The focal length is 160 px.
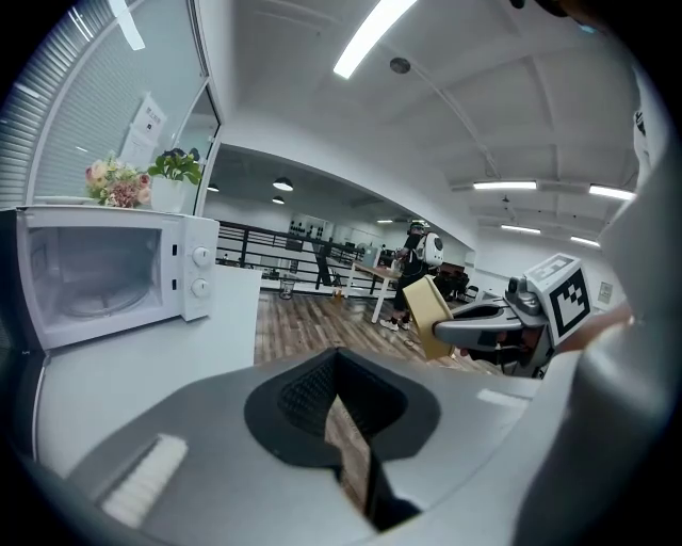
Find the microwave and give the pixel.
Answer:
(100, 271)

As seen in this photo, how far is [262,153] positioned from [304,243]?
183.1cm

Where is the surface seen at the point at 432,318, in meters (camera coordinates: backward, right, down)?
(-0.188, 0.124, 0.064)

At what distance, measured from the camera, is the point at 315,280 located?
10.596 feet

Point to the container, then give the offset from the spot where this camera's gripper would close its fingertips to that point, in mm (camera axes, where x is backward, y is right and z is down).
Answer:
(426, 315), offset (-84, 111, 7)

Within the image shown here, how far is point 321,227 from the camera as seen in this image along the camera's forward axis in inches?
158.31

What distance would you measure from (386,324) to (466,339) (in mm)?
2302

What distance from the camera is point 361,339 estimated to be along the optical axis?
1.79 m

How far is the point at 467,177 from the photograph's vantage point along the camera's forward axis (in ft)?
10.40

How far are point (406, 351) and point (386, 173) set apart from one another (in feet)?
10.06

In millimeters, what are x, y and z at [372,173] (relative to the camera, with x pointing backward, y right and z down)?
(-2689, 646, -1794)

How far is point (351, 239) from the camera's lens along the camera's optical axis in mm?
4353

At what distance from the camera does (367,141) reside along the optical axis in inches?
97.88

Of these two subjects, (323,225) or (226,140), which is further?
(323,225)

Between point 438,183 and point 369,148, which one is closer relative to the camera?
point 369,148

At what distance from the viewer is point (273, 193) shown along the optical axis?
134.89 inches

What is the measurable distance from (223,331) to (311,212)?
388.7cm

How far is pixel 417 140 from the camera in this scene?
2712 millimetres

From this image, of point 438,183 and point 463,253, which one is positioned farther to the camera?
point 463,253
